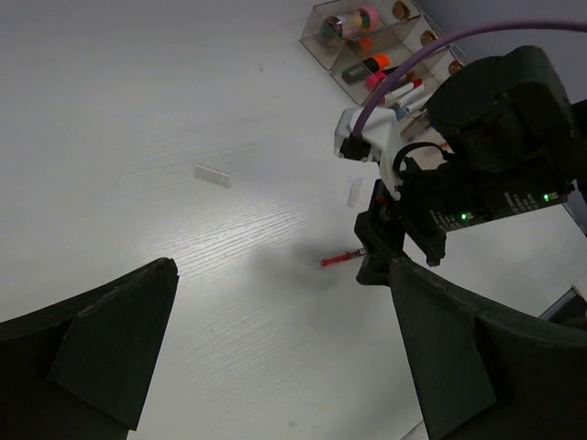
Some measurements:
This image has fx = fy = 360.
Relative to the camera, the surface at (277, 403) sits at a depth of 34.5 cm.
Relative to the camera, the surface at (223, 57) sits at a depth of 50.7 cm.
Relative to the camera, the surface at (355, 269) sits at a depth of 43.9 cm.
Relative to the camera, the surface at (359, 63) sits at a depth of 56.0 cm.
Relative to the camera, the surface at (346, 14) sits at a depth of 58.8 cm.
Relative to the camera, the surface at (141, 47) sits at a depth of 46.3 cm.
